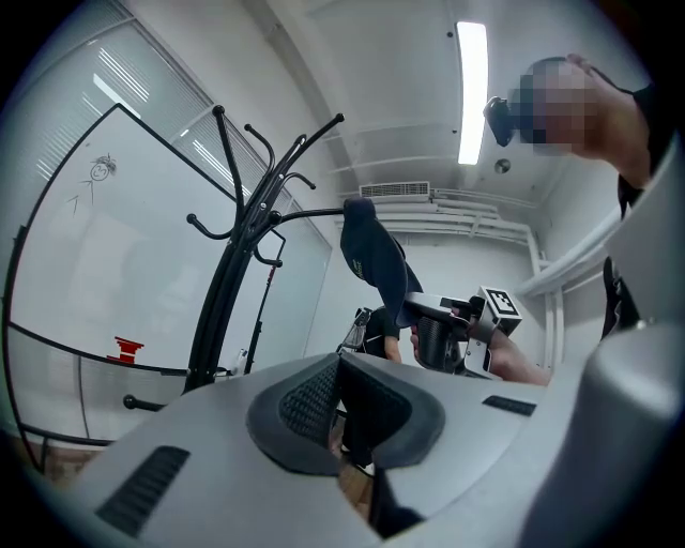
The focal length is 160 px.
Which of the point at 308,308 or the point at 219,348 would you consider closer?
the point at 219,348

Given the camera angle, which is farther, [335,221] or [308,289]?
[335,221]

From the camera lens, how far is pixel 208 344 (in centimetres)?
20.5

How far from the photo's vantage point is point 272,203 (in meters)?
0.326

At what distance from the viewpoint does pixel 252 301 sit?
2.760ft

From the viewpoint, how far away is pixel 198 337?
20.0cm

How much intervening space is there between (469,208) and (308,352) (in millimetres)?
2839

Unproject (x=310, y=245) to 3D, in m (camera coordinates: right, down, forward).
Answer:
(-0.366, -0.342, 1.958)

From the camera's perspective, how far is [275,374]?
7.5cm

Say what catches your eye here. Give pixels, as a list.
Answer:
- cap (376, 250)

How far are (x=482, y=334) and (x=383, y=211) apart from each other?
2.182 meters

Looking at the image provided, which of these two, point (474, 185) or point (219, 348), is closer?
point (219, 348)

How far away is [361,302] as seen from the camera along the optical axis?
2.116 metres

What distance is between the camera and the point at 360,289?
218.8 centimetres

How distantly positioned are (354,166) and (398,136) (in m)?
0.667

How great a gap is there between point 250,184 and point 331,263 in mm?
1547

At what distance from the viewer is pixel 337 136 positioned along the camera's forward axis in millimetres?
1694

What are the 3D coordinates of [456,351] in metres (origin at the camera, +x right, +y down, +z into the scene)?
(0.150, 0.102, 0.171)
